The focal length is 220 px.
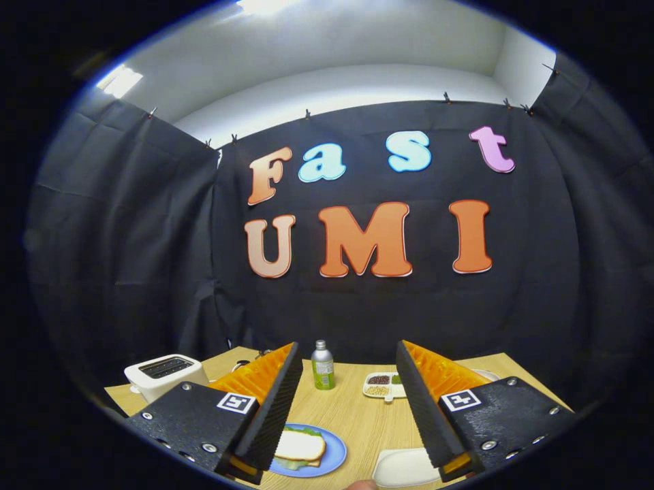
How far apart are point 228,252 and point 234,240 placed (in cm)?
8.7

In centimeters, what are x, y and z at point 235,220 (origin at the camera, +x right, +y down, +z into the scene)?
(-52.8, -16.6, 120.4)

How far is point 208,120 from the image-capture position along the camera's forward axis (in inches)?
66.48

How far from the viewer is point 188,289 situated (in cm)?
106.5

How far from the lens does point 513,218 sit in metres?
0.640

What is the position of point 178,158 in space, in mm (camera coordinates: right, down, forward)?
(-969, -643, 1101)

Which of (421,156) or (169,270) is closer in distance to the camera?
(421,156)

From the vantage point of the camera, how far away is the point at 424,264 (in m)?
0.772

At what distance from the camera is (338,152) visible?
983 millimetres

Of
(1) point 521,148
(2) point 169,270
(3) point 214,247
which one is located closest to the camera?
(1) point 521,148

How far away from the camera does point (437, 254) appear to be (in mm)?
756

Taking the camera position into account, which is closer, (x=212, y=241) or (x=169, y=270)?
(x=169, y=270)

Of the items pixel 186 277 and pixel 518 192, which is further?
pixel 186 277

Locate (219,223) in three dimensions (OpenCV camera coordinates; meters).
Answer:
(-0.649, -0.152, 1.237)

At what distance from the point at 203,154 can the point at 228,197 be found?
484 mm

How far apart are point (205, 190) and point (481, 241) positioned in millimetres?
1542

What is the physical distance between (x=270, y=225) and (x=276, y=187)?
0.231m

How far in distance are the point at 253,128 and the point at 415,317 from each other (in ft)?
5.564

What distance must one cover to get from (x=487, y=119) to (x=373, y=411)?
4.615 ft

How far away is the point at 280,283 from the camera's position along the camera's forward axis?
3.382 ft

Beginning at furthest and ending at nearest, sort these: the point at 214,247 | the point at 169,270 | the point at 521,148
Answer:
the point at 214,247
the point at 169,270
the point at 521,148

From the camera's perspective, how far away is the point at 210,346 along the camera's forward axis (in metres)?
1.041

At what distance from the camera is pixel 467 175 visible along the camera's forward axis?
734 mm
